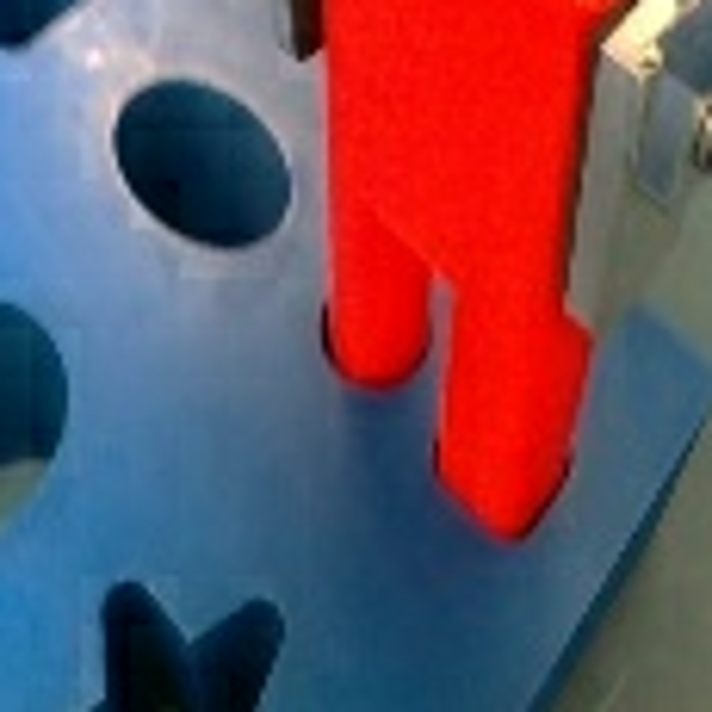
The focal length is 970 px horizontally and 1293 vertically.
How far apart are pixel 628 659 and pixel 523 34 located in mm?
146

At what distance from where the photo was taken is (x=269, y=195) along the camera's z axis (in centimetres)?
23.6

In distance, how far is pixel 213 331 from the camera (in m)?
0.20

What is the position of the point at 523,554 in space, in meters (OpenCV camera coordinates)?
(0.032, 0.028, 0.181)

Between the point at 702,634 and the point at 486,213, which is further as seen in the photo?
the point at 702,634

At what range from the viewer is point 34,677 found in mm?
168

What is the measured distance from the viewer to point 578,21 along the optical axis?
0.10 meters

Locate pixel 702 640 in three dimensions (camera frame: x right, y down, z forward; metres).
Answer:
(0.082, 0.051, 0.226)

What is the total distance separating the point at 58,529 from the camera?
0.18 metres

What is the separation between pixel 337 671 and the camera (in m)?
0.17

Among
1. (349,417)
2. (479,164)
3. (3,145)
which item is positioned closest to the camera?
(479,164)

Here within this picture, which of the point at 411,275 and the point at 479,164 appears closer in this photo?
the point at 479,164

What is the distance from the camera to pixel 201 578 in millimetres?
177

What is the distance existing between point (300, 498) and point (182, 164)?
9.0 cm

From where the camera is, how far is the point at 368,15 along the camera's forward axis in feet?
0.43

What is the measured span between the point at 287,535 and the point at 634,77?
102 mm

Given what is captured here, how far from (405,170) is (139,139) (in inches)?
4.48

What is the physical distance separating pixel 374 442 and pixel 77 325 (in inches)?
2.48

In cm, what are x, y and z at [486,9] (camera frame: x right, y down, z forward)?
(1.6, -3.1, 11.4)

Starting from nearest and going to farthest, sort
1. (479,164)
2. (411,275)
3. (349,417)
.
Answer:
(479,164) < (411,275) < (349,417)

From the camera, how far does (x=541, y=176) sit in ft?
0.39

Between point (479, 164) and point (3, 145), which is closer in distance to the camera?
point (479, 164)
